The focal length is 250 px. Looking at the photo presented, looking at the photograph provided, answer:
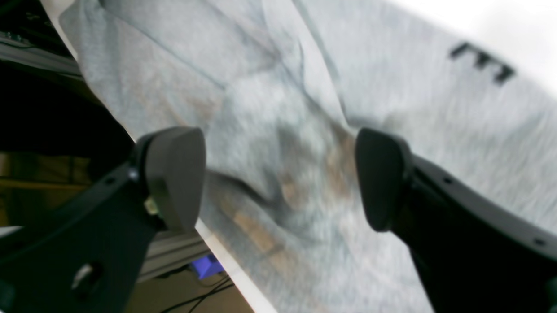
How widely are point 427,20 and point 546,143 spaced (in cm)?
9.8

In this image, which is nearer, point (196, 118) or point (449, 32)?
point (449, 32)

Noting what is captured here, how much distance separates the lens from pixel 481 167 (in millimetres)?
145

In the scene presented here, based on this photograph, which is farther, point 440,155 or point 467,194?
point 440,155

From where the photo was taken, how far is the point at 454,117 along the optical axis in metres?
0.149

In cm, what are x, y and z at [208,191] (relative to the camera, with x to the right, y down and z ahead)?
(-6.5, 3.3, 23.0)

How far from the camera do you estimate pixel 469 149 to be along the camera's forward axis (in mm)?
147

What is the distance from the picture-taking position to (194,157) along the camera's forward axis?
0.096m

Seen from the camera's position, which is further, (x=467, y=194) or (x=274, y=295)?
(x=274, y=295)

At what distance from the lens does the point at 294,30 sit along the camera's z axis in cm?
18.5

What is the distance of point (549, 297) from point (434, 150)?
127 millimetres

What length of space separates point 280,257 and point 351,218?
7.0 centimetres

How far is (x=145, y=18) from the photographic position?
0.842 feet

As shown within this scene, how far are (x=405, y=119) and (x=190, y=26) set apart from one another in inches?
8.21

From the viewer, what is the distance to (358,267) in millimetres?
170

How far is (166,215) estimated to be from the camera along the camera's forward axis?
0.081 m

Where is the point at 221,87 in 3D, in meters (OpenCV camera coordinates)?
(-0.051, -0.062, 0.222)

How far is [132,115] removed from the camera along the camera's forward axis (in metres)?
0.277

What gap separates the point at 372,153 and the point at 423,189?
1.07 inches

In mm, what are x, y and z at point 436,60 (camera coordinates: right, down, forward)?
(99, -61, 154)

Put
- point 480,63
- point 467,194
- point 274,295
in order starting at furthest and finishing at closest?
1. point 274,295
2. point 480,63
3. point 467,194

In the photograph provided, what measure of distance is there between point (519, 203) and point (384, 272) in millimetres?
86

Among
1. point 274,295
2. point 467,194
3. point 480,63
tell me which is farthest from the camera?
point 274,295
